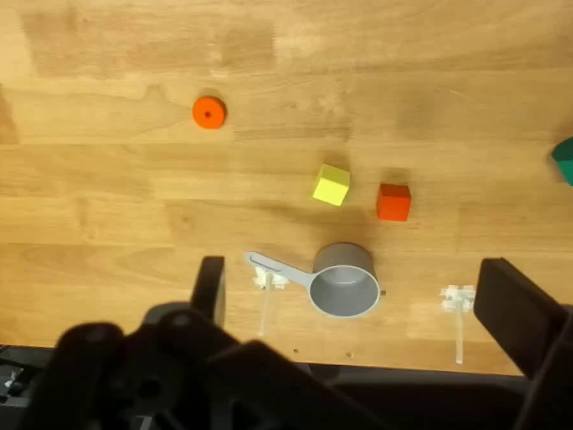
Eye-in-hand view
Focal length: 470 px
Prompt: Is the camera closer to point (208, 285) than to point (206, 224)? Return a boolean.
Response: True

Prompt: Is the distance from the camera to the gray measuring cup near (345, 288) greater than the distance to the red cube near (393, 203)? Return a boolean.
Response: True

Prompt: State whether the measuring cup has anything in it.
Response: The measuring cup looks empty.

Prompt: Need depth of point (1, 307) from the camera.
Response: It's roughly 73.0 centimeters from the lens.

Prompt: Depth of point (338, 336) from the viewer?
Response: Maybe 70.2 centimeters.

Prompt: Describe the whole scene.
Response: A light wooden table is seen from above, with a gray measuring cup, a yellow cube, a red cube, an orange disc-like piece and a green object partly cut off at the right edge. Dark gripper parts reach in from the bottom corners. Two bits of pale tape with thin strips are stuck near the front edge of the table.

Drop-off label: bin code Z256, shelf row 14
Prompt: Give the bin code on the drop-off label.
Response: Z256

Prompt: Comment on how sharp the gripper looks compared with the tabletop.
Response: The gripper is blurrier than the tabletop.

